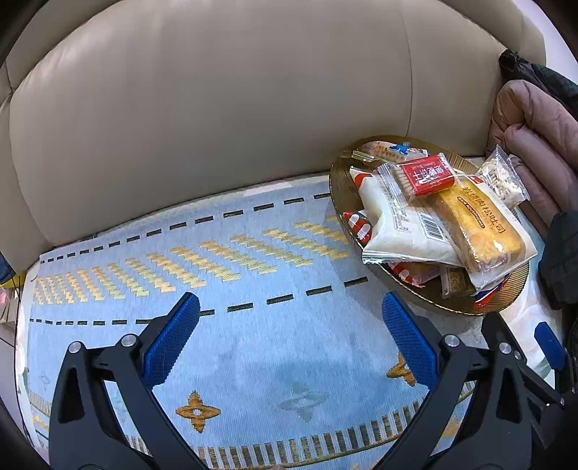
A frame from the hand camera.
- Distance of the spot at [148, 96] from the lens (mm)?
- 170 mm.
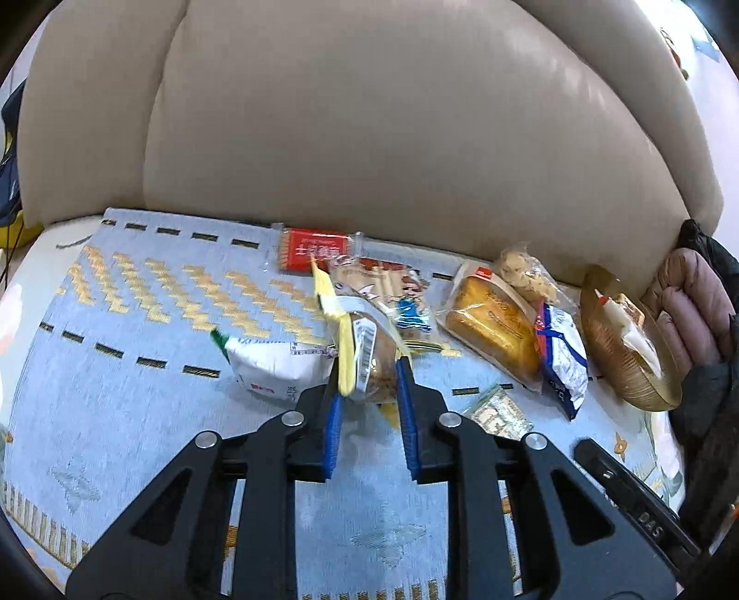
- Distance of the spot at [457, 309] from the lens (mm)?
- 241 mm.
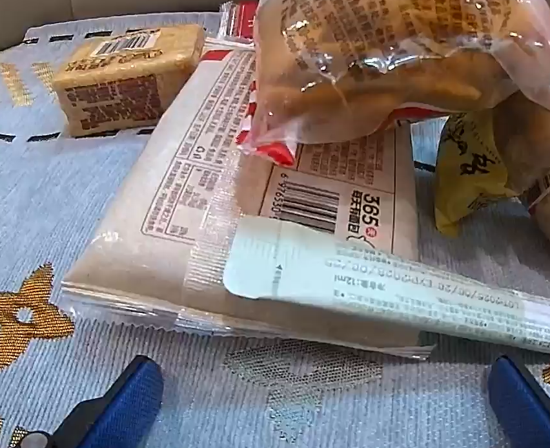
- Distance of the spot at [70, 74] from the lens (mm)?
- 168 mm.
